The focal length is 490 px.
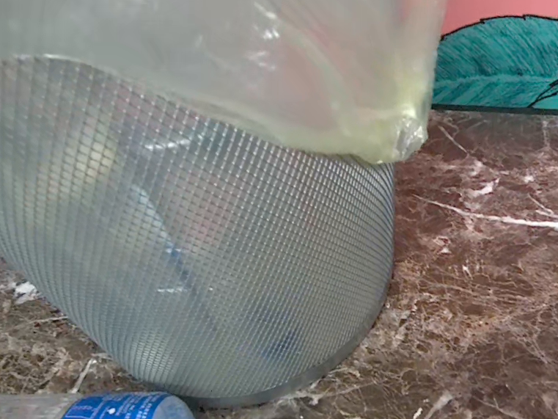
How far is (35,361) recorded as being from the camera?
370mm

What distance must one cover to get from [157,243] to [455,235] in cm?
23.9

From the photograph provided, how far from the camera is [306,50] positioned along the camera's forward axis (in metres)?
0.15

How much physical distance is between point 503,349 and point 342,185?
15.8cm

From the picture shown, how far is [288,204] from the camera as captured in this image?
213mm

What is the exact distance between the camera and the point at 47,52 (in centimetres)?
13.8

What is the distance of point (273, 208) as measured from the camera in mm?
211

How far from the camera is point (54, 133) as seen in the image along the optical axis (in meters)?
0.16

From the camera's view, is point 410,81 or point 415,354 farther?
point 415,354

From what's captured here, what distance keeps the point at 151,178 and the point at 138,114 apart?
2.6cm

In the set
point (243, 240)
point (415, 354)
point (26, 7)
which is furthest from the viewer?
point (415, 354)

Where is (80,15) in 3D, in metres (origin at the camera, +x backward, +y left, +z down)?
(-0.130, 0.044, -0.041)

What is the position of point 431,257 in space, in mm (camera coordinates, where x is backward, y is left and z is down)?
(-352, -114, 34)

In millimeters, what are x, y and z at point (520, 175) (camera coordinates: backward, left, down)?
(-387, -202, -27)

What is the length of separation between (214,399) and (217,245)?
0.13 m

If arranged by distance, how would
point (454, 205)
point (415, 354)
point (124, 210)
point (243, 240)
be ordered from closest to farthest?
point (124, 210) < point (243, 240) < point (415, 354) < point (454, 205)

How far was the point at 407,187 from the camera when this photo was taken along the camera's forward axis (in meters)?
0.41

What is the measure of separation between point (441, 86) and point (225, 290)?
36.4 cm

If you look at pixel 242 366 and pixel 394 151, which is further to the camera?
pixel 242 366

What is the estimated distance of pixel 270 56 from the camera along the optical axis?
0.475 ft

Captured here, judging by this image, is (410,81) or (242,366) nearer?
(410,81)

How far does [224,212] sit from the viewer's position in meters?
0.20
